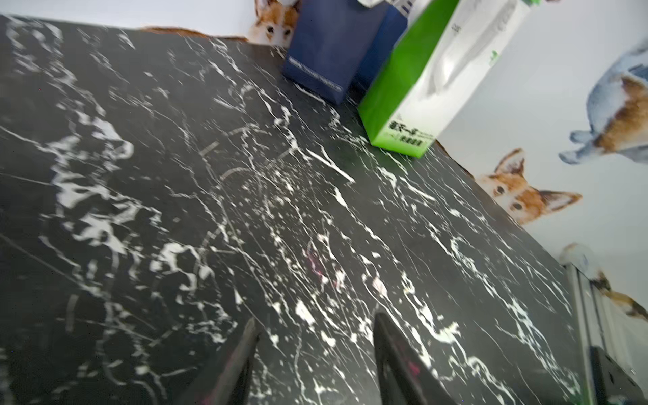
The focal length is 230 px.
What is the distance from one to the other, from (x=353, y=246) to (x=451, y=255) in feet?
0.558

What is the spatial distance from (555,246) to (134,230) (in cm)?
74.4

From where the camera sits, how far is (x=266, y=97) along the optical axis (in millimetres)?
343

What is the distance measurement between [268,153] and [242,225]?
0.102m

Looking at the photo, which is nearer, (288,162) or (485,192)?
(288,162)

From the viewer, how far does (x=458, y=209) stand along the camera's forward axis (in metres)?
0.407

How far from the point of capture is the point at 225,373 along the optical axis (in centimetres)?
6.4

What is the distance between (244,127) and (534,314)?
0.480 m

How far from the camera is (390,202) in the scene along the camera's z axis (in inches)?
13.04

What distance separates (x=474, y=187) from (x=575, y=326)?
0.852ft

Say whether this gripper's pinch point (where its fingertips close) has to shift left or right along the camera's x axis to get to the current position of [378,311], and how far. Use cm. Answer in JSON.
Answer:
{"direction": "right", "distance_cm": 6.0}

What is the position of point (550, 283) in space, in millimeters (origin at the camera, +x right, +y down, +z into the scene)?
(417, 143, 402)

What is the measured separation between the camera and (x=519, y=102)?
46.6 centimetres

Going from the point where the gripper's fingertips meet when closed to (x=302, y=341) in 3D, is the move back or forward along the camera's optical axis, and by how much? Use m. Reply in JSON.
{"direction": "forward", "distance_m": 0.083}

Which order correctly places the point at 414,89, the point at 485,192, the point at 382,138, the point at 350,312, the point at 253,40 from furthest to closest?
the point at 485,192, the point at 253,40, the point at 382,138, the point at 414,89, the point at 350,312

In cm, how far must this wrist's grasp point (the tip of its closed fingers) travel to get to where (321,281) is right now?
12.1

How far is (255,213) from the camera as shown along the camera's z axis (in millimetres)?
224

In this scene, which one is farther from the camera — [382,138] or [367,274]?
[382,138]

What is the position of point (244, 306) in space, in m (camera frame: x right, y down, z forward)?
(-0.056, 0.079, 0.174)

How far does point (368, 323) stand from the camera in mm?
211

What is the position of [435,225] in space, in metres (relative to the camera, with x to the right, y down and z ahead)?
(0.182, 0.040, 0.348)

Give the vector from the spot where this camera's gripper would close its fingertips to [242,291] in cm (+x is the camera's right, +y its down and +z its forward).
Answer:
(-6.0, 1.9, 8.5)

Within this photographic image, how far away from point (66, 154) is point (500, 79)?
686 millimetres

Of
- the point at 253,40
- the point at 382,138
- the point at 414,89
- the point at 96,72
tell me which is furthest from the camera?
the point at 253,40

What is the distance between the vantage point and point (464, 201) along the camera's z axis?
436 millimetres

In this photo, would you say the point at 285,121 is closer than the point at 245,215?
No

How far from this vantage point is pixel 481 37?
29.7cm
